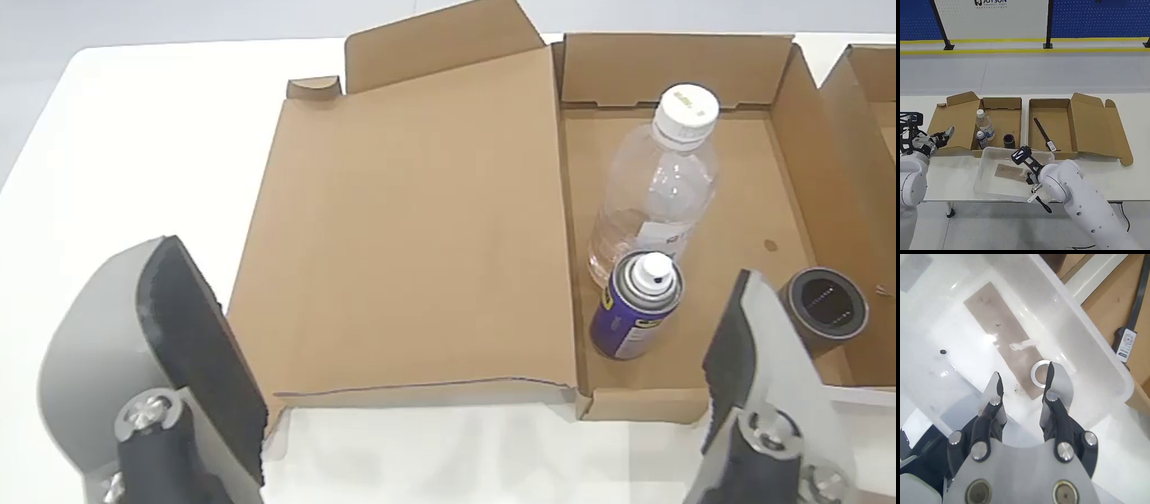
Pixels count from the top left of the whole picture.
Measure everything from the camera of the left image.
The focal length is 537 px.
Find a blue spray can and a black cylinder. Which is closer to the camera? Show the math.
Blue spray can: pixel (639, 303), depth: about 31.5 cm
Black cylinder: pixel (829, 303), depth: about 35.0 cm
Comparison: 31.5 < 35.0
Answer: blue spray can
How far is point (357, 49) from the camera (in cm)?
49.2
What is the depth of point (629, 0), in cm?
185.3
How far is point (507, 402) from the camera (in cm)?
38.7
